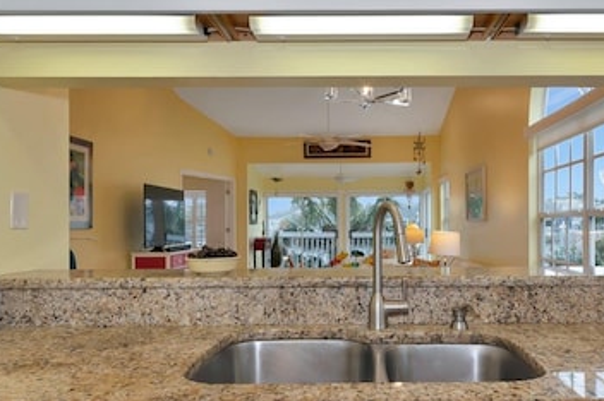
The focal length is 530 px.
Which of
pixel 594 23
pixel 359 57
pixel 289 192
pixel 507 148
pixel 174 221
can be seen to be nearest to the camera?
pixel 594 23

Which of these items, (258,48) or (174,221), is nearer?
(258,48)

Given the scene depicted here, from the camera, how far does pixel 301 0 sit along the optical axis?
1.30 m

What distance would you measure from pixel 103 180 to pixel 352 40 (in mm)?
3619

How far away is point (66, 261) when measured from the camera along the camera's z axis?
6.63 feet

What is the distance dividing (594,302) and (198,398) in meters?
1.14

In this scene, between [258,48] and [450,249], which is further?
[450,249]

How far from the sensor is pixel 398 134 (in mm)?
8345

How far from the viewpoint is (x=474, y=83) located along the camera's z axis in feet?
5.38

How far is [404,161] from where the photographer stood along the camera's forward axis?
847 cm

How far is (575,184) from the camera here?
3.65m

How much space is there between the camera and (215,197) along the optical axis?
8.01 metres

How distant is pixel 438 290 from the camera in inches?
58.4

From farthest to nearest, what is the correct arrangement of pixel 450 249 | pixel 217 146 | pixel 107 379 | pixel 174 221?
pixel 217 146
pixel 174 221
pixel 450 249
pixel 107 379

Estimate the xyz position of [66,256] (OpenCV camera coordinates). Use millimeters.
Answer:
(-836, 211, 2034)

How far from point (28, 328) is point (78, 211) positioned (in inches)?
111

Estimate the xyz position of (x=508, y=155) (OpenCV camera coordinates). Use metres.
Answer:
(1.88, -0.41, 4.64)

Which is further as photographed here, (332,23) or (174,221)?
(174,221)

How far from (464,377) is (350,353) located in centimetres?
31

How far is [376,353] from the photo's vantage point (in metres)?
1.36

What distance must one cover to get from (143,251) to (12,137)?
3.59 metres

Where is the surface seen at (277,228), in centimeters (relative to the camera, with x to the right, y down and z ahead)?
(-46, 62, 1114)

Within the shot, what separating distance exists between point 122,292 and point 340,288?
631 mm
